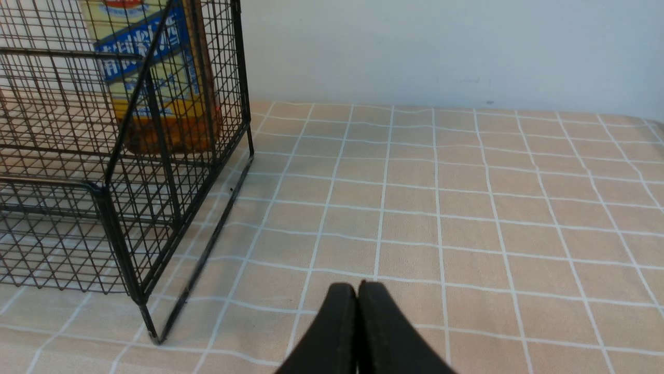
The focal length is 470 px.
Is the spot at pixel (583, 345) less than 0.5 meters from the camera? Yes
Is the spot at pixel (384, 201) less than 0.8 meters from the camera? Yes
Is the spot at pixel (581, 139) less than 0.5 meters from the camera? No
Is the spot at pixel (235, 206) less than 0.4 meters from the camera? No
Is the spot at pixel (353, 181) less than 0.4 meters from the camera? No
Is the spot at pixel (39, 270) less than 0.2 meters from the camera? No
